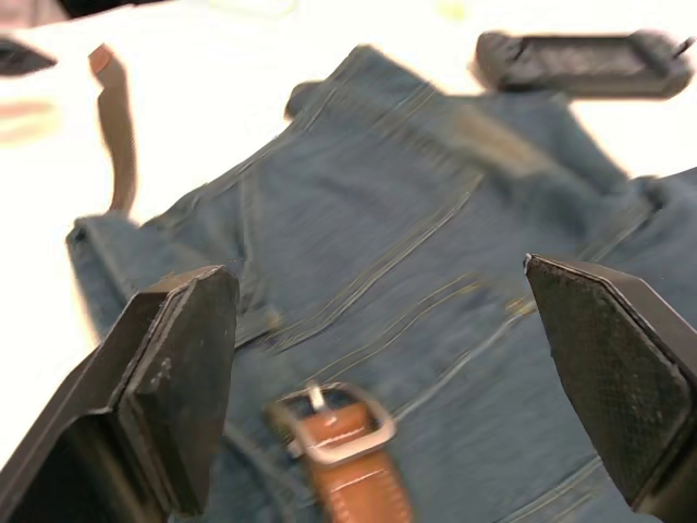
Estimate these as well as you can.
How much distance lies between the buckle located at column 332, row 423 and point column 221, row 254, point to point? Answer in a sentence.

Between the buckle located at column 332, row 423 and point column 221, row 254, the distance is 11.8 centimeters.

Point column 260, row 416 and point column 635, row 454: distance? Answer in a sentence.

A straight line from point column 260, row 416 to point column 635, row 454 would be 15.4 centimeters long.

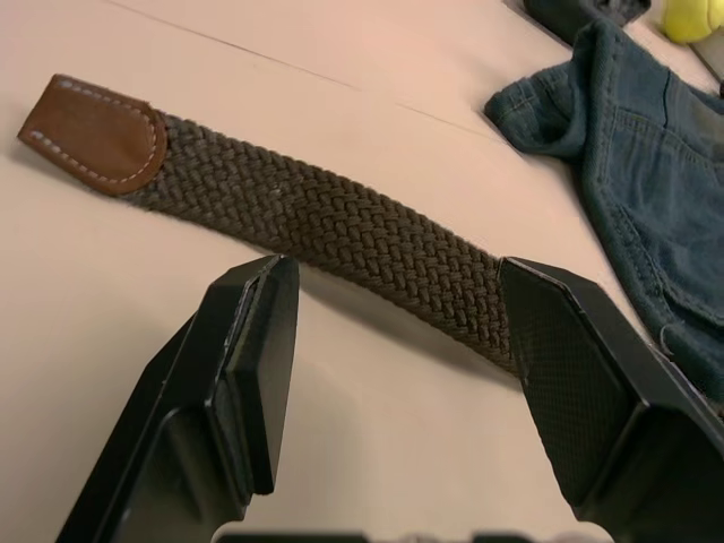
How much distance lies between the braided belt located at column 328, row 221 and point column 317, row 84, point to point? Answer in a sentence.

Between the braided belt located at column 328, row 221 and point column 317, row 84, the distance is 8.5 centimeters.

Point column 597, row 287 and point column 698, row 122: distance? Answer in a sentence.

A straight line from point column 597, row 287 to point column 698, row 122 would be 32.2 centimeters long.

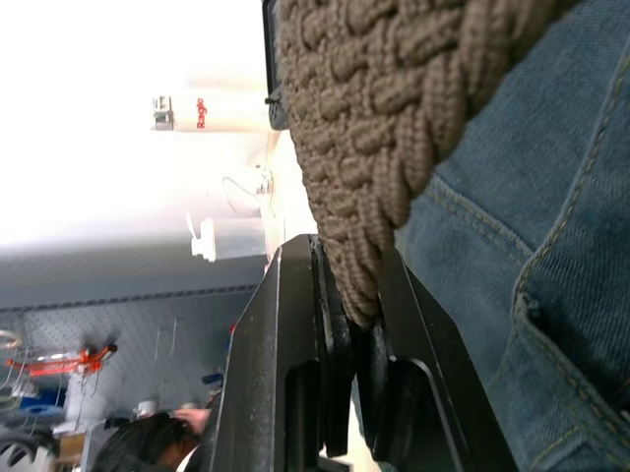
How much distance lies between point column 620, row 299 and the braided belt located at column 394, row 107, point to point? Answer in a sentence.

Between point column 620, row 299 and the braided belt located at column 394, row 107, the distance is 11.9 centimeters.

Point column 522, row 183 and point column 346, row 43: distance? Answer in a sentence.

A straight line from point column 522, row 183 to point column 346, row 43 would be 15.0 centimeters long.

